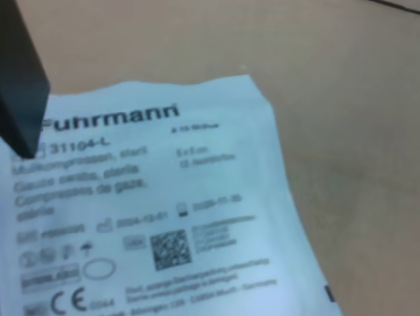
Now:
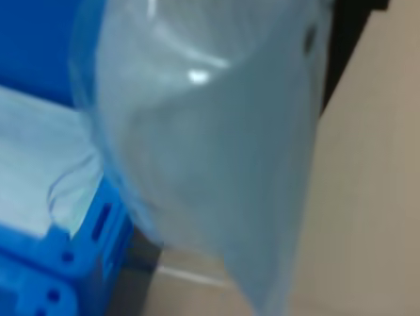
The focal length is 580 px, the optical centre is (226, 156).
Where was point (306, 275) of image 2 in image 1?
out of view
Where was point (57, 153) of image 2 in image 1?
out of view
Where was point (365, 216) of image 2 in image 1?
out of view
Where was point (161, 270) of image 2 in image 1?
out of view
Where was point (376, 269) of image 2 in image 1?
out of view
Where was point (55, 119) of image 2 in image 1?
out of view
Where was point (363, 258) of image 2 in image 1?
out of view
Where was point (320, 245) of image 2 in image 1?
out of view
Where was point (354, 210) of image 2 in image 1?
out of view
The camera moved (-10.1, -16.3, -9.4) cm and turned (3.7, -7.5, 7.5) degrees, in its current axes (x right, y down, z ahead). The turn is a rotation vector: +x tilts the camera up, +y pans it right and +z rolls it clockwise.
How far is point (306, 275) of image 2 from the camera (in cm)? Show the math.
Same point in image 1: out of view, so can't triangulate
Depth ~ 34.6 cm
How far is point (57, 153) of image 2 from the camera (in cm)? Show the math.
Same point in image 1: out of view, so can't triangulate
Depth ~ 34.9 cm
